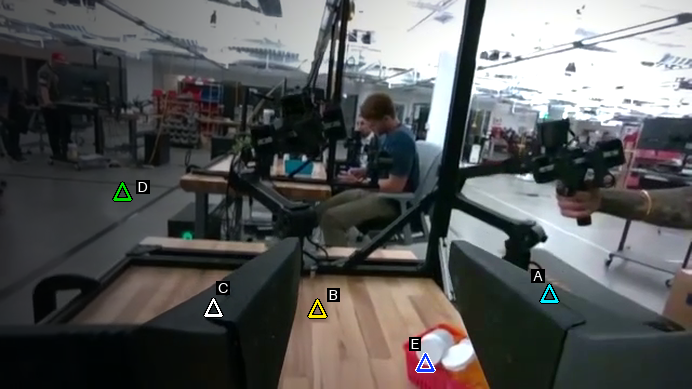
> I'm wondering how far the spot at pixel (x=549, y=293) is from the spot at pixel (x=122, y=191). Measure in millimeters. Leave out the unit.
5286
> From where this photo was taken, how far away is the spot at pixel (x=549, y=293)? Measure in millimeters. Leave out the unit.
71
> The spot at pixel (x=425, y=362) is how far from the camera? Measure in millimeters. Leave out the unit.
481
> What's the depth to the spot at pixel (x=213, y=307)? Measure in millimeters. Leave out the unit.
64
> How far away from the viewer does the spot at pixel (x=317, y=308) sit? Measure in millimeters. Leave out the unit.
711
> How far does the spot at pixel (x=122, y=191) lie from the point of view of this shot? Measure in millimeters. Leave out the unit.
4465
